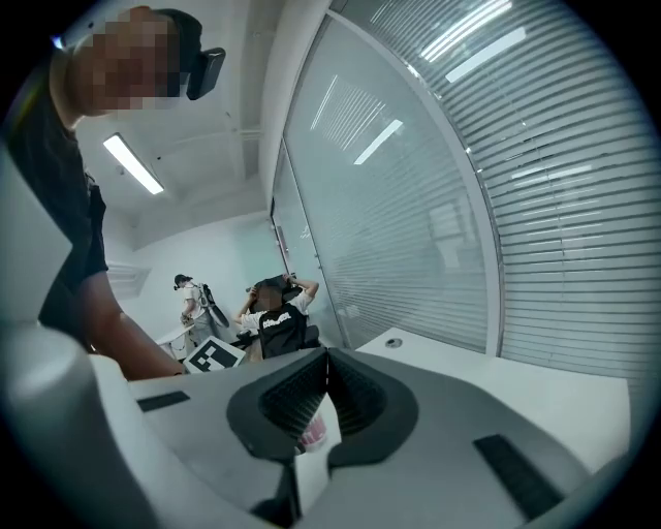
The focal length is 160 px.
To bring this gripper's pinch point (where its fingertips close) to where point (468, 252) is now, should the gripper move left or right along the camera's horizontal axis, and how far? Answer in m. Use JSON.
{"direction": "right", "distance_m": 0.355}

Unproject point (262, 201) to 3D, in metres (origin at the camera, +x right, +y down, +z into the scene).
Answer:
(-1.439, -1.422, 3.010)

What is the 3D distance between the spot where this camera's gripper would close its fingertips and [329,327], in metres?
1.491

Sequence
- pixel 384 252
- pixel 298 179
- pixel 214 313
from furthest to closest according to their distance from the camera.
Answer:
1. pixel 214 313
2. pixel 298 179
3. pixel 384 252

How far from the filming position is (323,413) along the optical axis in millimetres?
325

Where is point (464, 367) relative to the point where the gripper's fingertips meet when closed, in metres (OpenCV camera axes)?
(0.358, 0.205, 0.190)

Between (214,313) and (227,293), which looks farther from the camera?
(227,293)

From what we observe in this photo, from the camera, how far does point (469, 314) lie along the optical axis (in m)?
0.345

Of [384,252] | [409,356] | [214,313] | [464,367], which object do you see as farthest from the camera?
[214,313]

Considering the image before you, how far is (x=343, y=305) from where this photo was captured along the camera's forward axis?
108.1 centimetres

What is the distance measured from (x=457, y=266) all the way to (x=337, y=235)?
2.091 feet

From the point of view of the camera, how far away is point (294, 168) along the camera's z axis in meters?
1.153

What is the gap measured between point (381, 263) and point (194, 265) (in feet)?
10.757

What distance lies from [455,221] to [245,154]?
11.270ft

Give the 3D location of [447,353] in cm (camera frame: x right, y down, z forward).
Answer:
(35.0, 25.4, 37.1)

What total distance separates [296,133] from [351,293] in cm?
122.8

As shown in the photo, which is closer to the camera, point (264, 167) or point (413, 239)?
point (413, 239)

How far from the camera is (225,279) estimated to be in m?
2.609

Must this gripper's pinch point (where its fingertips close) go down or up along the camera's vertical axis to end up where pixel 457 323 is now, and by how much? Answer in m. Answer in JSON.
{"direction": "down", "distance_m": 0.113}

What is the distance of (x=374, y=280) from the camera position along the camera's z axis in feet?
2.314

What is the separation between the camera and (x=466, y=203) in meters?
0.289

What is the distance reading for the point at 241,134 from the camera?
160.7 centimetres

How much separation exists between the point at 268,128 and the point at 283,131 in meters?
0.716

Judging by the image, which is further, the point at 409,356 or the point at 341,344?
the point at 341,344

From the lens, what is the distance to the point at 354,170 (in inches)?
23.46

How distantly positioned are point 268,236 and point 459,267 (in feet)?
10.395

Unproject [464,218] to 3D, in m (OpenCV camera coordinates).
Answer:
(0.327, -0.124, 0.306)
